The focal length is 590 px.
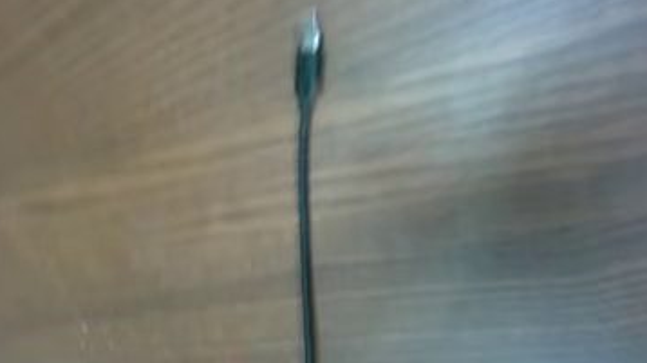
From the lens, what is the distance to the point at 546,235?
0.240m

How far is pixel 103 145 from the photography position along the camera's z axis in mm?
297

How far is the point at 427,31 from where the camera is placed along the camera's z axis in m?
0.243

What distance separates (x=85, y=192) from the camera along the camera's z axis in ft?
1.001

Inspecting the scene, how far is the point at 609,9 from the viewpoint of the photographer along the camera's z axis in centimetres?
22.4

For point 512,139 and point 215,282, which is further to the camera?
point 215,282

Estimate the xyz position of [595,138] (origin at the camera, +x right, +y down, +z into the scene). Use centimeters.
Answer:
(9.8, -1.5, 23.0)

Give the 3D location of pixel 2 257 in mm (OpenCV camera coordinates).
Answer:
(-194, 45, 331)

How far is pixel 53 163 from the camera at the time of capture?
0.309m

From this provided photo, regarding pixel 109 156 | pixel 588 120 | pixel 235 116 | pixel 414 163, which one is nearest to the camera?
pixel 588 120

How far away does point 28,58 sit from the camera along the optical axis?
0.305 meters

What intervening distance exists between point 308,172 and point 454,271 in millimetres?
75

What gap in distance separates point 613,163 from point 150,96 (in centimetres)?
20.1

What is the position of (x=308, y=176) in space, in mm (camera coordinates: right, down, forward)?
(-8, -2, 265)

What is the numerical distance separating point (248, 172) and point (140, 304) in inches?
3.90

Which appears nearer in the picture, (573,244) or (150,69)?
(573,244)

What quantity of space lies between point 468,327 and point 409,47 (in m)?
0.118

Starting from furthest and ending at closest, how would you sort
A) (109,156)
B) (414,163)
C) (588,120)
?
(109,156) > (414,163) > (588,120)

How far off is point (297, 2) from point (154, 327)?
179 millimetres

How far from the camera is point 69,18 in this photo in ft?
0.964

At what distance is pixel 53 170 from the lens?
12.18 inches

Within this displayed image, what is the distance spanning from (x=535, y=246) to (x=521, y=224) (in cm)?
1.0

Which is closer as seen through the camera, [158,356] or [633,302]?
[633,302]
